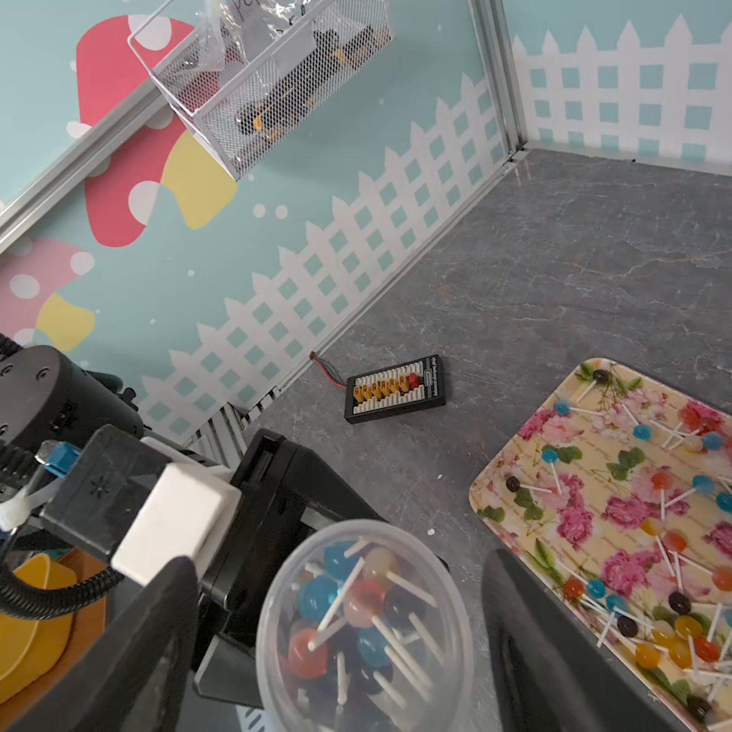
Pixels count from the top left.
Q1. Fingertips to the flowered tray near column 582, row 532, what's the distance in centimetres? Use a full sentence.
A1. From the end effector fingertips to the flowered tray near column 582, row 532 it is 38.2cm.

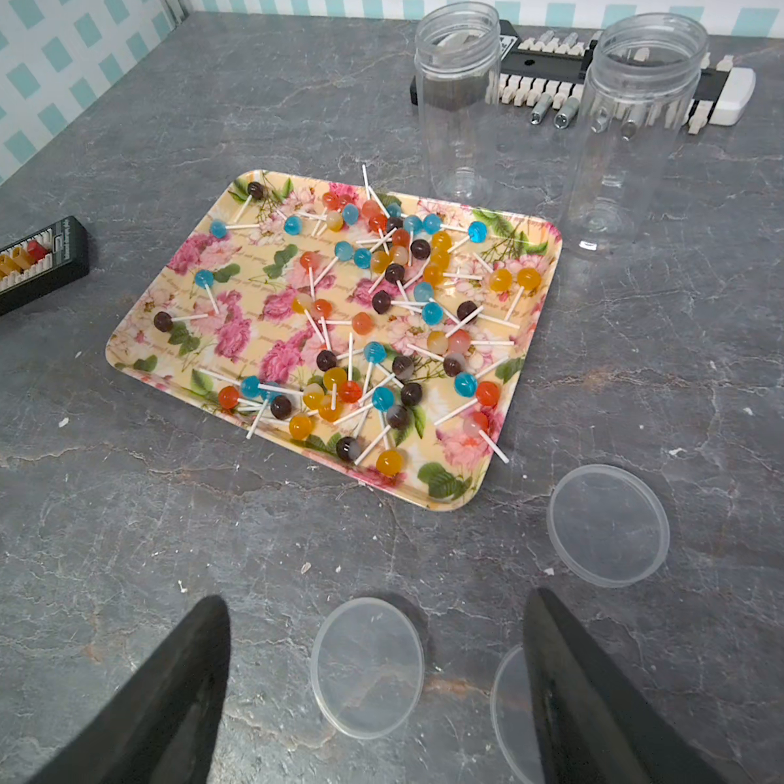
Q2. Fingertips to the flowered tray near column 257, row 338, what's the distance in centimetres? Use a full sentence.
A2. From the end effector fingertips to the flowered tray near column 257, row 338 it is 26.4cm.

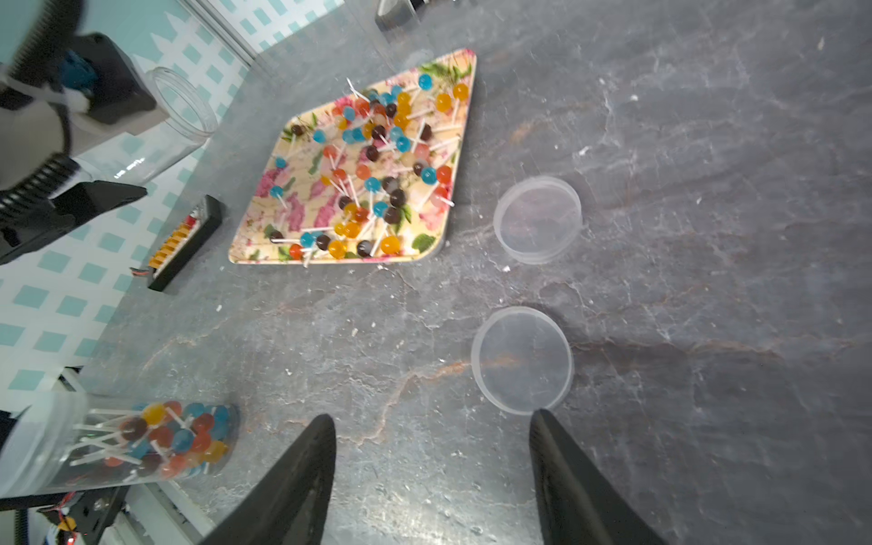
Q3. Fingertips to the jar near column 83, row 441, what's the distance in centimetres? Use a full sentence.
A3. From the end effector fingertips to the jar near column 83, row 441 it is 24.8cm.

